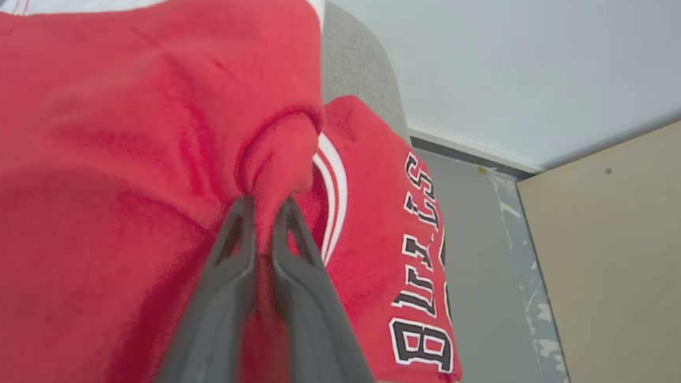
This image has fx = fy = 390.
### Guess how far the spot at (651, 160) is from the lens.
Looks like 33.3 in.

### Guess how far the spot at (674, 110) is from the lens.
Looks like 33.0 in.

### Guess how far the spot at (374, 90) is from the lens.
Looks like 14.7 in.

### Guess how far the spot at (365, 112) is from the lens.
Looks like 10.0 in.

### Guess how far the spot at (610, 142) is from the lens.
Looks like 37.3 in.

